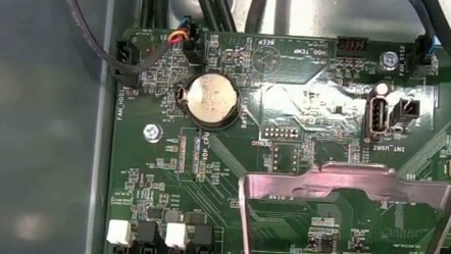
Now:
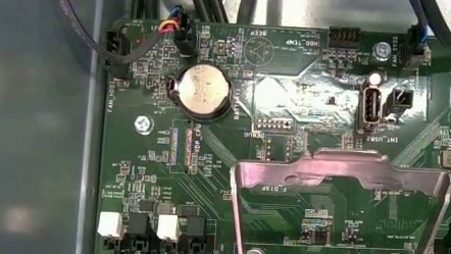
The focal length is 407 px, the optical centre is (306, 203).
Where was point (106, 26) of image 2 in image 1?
[116, 35]
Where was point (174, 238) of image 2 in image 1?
[182, 245]
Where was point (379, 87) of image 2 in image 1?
[385, 97]
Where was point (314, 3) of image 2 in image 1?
[322, 12]
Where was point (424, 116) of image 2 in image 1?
[431, 126]
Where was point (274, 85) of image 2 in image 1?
[282, 94]
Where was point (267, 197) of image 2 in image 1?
[274, 205]
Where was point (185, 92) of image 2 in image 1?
[193, 101]
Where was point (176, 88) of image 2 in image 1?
[184, 97]
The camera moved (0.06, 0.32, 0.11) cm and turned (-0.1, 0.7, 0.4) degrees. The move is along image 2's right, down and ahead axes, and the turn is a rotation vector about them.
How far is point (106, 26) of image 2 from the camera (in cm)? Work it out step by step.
Same point in image 1: (116, 35)
Lens distortion: small
With the camera's turn undone = (116, 35) rotated by (0.1, -0.7, -0.4) degrees = (109, 35)
Disparity in y = 35 - 26 = 9 px, too small to triangulate
Depth by eye: about 16.0 cm
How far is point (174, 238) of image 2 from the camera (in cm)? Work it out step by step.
Same point in image 1: (182, 245)
Lens distortion: small
With the camera's turn undone = (182, 245) rotated by (0.1, -0.7, -0.4) degrees = (177, 245)
Disparity in y = 245 - 238 = 7 px, too small to triangulate
Depth by eye: about 14.2 cm
